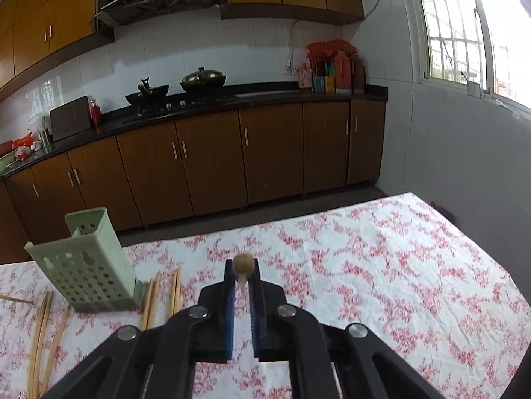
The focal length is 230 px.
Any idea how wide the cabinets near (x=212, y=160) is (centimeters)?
approx. 36.8 cm
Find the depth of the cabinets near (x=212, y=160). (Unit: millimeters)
approx. 1389 mm
